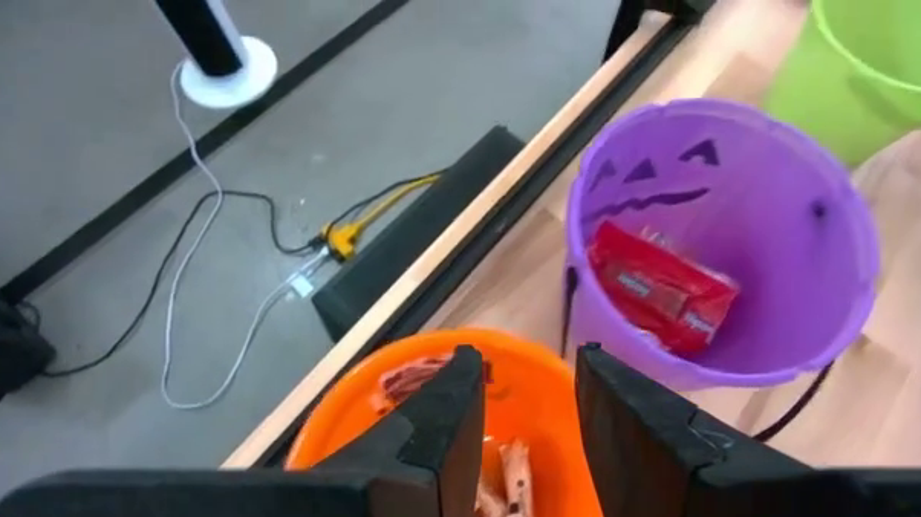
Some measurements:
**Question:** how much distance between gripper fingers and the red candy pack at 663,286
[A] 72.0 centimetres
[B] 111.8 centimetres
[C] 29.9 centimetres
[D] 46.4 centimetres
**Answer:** C

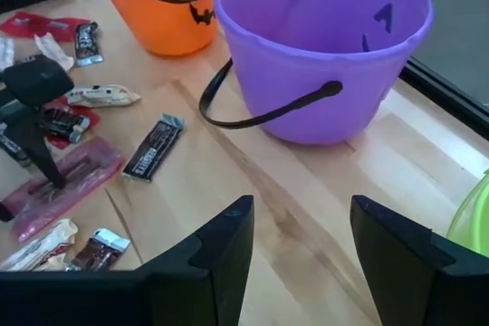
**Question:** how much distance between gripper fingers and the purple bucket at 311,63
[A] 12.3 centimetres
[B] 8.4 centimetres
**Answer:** A

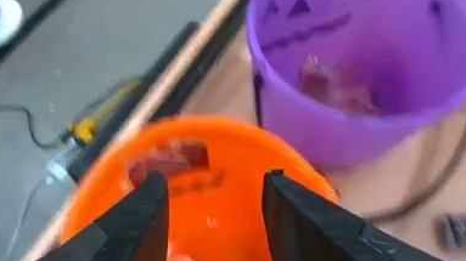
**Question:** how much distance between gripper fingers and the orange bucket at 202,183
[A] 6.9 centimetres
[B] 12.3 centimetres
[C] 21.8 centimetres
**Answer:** C

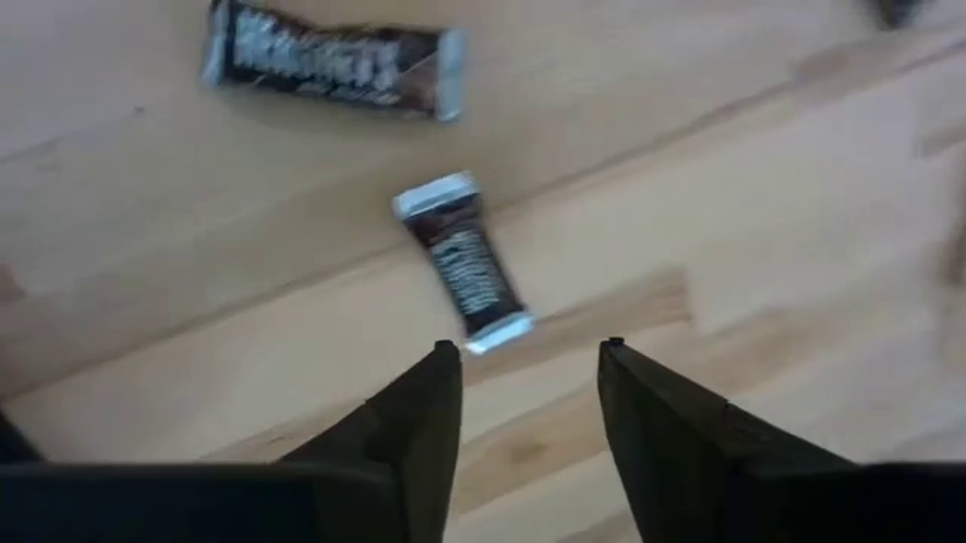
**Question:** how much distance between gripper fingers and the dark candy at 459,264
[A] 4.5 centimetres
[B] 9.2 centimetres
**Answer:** B

